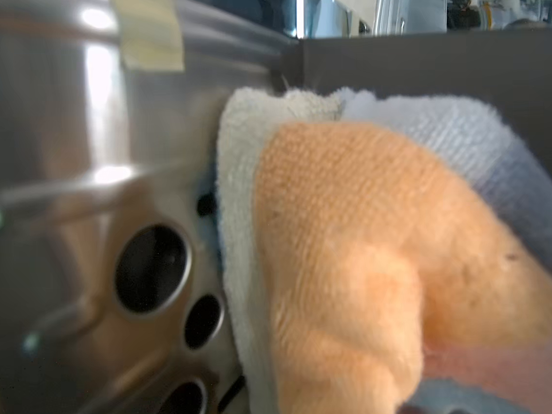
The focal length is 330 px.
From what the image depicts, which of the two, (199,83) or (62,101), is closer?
(62,101)

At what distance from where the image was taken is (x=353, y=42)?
0.367ft

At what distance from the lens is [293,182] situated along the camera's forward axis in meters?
0.068

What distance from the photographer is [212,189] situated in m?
0.084

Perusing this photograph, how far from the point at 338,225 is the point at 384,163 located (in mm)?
15

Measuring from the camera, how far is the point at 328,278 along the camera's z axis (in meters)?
0.063

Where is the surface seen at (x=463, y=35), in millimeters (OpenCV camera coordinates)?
(55, -47, 91)

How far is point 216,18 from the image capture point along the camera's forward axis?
0.258 feet

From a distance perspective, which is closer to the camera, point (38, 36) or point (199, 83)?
point (38, 36)

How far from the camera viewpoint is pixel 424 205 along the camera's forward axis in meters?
0.061

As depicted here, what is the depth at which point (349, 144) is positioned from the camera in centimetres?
6.6

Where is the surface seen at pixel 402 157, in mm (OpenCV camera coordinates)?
(26, -9, 63)

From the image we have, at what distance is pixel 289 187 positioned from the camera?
6.8 centimetres

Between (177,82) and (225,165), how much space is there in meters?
0.018

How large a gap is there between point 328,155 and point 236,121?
2.3 centimetres
